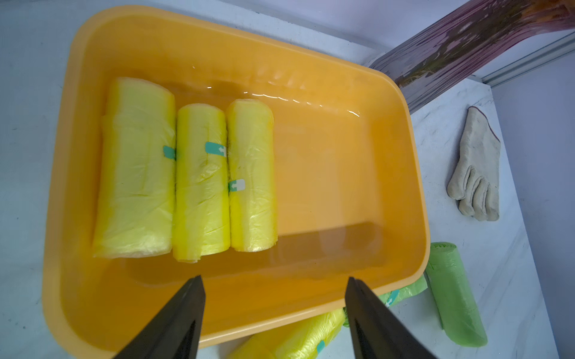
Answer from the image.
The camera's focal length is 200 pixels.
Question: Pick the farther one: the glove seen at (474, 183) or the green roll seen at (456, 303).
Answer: glove

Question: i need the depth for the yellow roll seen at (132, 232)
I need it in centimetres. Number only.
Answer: 14.8

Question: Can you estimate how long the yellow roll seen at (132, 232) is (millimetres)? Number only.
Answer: 133

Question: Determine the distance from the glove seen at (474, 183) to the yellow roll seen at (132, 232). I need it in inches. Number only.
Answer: 22.3

